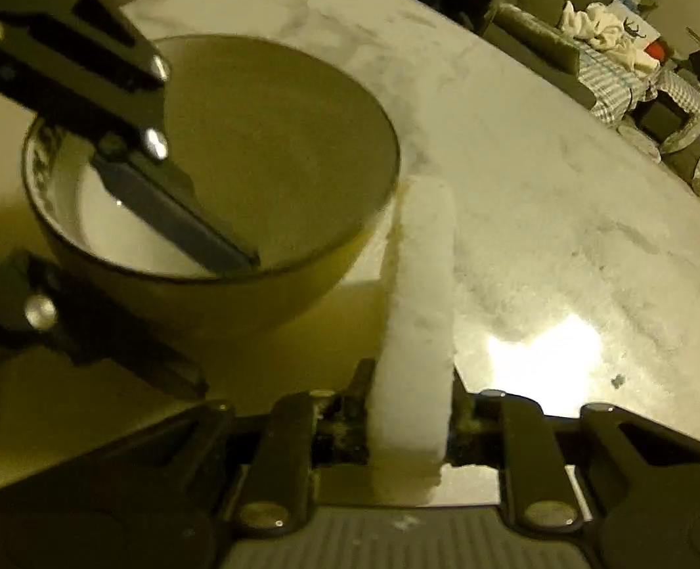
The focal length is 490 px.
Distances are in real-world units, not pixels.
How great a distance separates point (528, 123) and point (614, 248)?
0.436 ft

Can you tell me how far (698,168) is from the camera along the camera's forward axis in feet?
7.550

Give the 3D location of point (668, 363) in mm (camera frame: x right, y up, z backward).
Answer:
(191, -52, -250)

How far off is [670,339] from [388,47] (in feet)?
1.022

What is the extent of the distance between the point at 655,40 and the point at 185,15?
3.173m

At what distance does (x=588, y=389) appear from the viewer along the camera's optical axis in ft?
0.719

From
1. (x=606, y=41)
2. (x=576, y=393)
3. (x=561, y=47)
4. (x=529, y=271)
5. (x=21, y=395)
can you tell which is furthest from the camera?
(x=606, y=41)

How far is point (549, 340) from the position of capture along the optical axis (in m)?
0.231

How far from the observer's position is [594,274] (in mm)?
277

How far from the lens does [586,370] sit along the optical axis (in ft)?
0.744

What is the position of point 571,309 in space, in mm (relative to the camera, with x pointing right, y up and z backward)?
(121, -15, -250)

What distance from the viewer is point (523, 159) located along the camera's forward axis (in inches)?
12.96

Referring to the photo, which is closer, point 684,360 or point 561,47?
point 684,360

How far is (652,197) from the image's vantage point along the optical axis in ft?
1.212

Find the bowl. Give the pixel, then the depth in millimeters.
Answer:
[297,161], 170 millimeters

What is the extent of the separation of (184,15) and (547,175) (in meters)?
0.297

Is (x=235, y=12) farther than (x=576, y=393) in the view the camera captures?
Yes

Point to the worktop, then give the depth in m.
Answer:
(559, 207), 0.308 m

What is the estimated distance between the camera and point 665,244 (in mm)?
331

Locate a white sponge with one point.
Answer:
[417,313]
